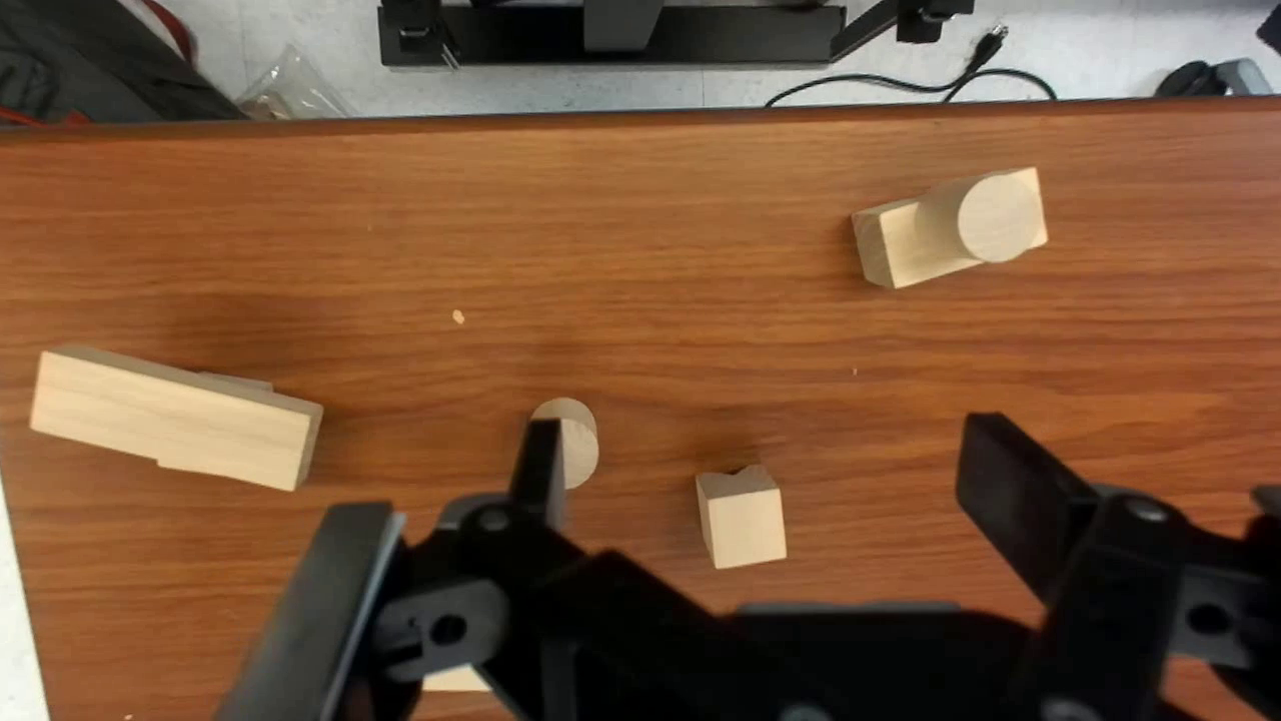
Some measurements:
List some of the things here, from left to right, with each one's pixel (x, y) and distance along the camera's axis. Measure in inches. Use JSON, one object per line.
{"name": "rectangular wooden block", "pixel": [179, 419], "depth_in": 10.4}
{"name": "clear plastic bag", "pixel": [292, 87], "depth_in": 37.5}
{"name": "wooden cylinder", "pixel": [579, 445], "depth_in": 11.1}
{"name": "wooden cube block", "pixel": [742, 518], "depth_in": 11.9}
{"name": "rectangular wooden block", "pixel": [892, 253], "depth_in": 11.0}
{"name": "black power cable", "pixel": [990, 44], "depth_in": 41.6}
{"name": "wooden cylinder", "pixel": [995, 217], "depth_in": 9.7}

